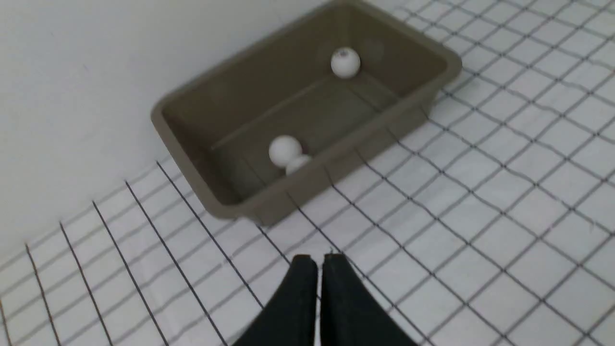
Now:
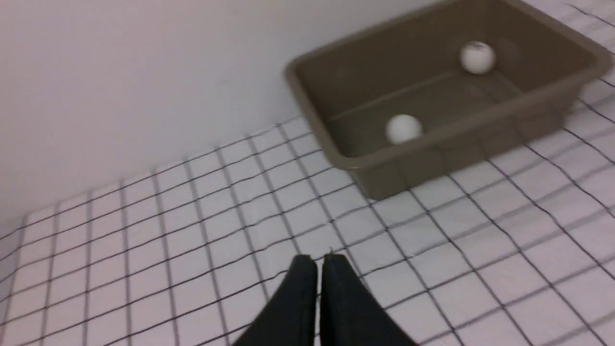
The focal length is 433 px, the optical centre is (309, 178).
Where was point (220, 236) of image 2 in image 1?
[112, 303]
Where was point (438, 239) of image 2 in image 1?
hidden
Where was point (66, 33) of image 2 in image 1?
out of view
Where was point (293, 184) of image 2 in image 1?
[184, 228]
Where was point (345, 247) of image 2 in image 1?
[245, 284]
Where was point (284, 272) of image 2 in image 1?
[190, 328]
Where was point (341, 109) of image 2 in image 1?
[217, 135]
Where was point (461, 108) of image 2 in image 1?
[332, 112]
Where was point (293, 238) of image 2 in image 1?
[192, 288]
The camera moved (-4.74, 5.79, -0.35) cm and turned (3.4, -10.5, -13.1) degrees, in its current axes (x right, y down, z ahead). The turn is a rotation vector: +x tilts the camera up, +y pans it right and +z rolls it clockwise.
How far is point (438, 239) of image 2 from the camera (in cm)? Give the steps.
Match in image 1: hidden, so can't triangulate
Depth ≈ 43.3 cm
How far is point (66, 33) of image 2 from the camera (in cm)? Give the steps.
Match in image 1: out of view, so can't triangulate
Depth ≈ 47.2 cm
